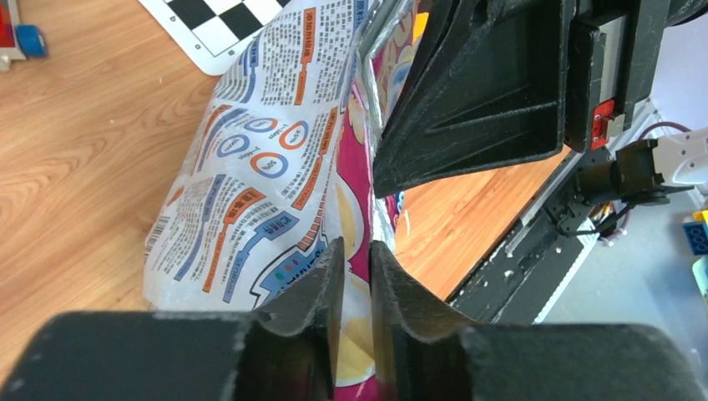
What's the distance from the claw tips to the toy car @ column 21, row 37?
383 mm

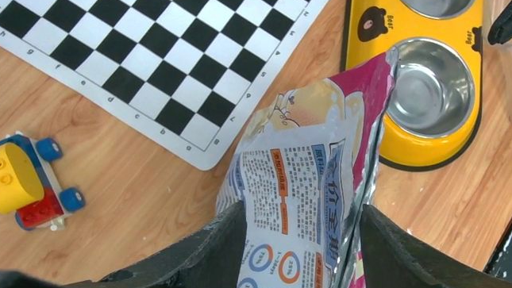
What's the distance from the claw tips to the toy car @ column 15, row 178?
320 mm

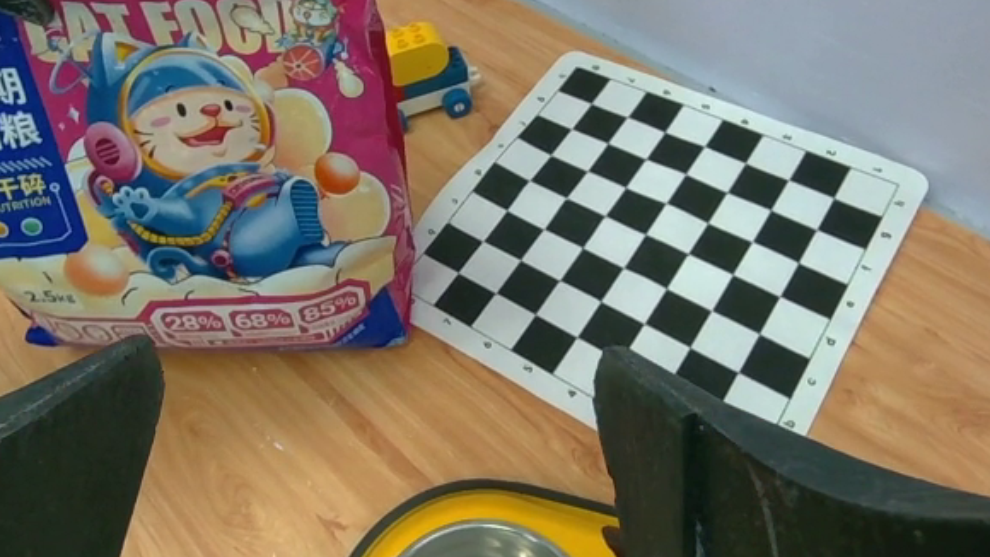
What's the distance from the claw tips to the bag @ column 152, row 151?
310 mm

